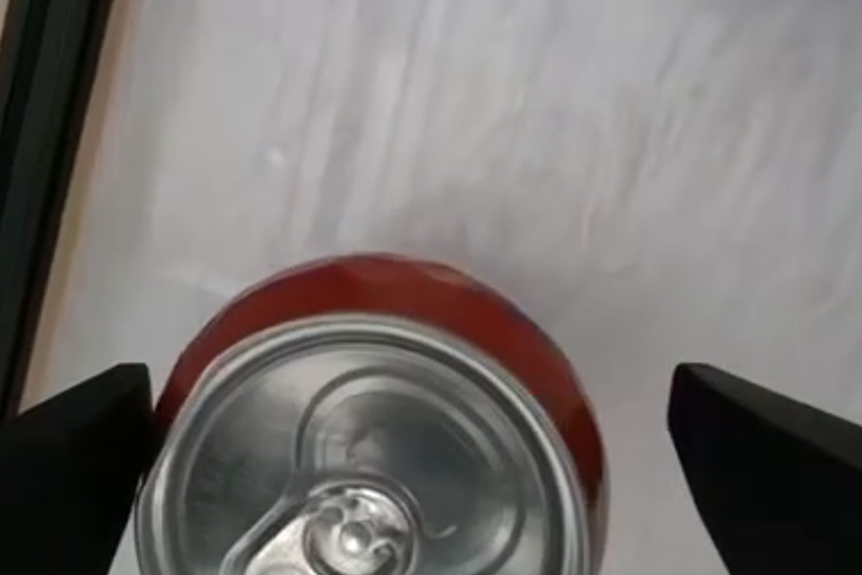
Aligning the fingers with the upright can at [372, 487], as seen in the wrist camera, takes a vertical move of 0.5 centimetres down.
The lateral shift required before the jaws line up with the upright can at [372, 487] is 0.5 centimetres left.
